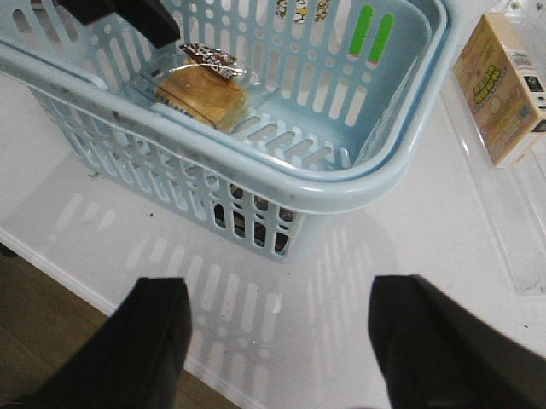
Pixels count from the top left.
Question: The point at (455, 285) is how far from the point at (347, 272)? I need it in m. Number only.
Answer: 0.101

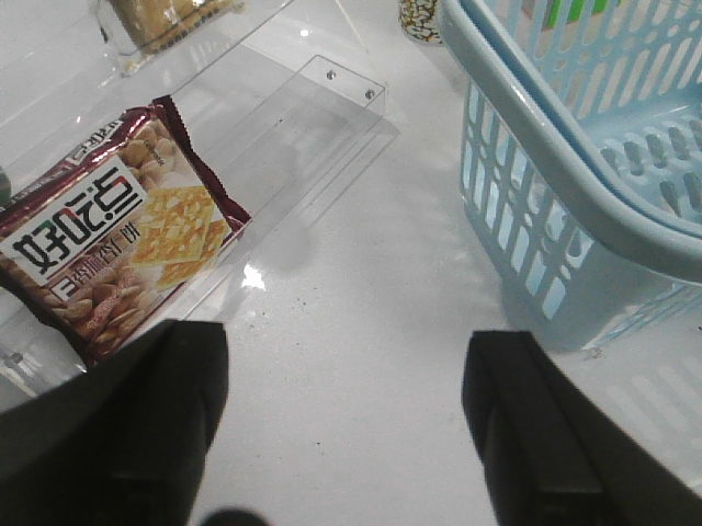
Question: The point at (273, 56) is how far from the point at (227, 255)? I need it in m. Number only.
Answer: 0.237

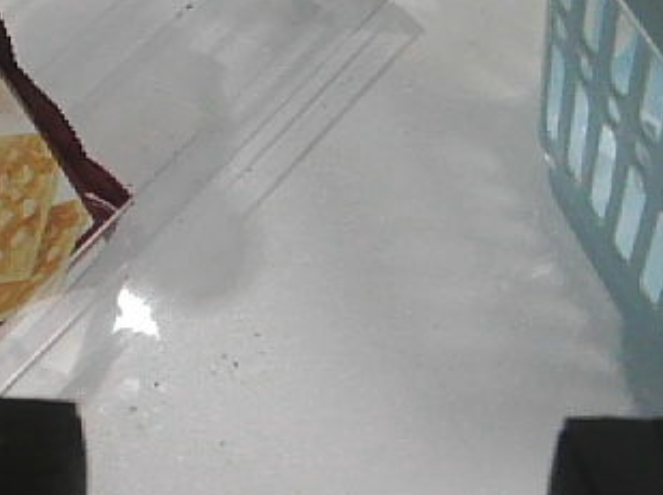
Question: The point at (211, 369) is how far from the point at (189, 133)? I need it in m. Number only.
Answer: 0.114

